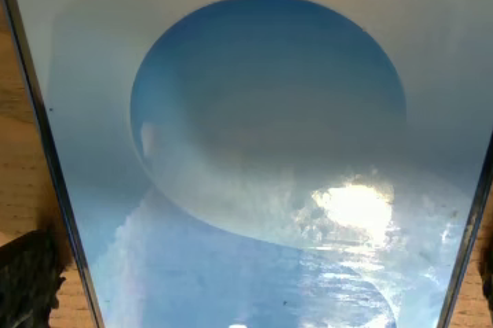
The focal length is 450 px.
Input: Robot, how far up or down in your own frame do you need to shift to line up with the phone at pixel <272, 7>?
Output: Up: 5.5 centimetres.
